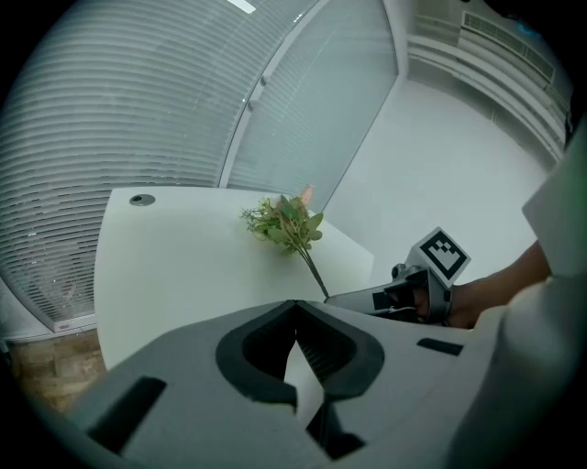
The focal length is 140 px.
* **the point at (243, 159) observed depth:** 54.7 centimetres
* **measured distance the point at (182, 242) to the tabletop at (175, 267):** 6.6 centimetres
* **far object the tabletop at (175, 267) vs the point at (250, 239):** the point at (250, 239)
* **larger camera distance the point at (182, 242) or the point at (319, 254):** the point at (319, 254)
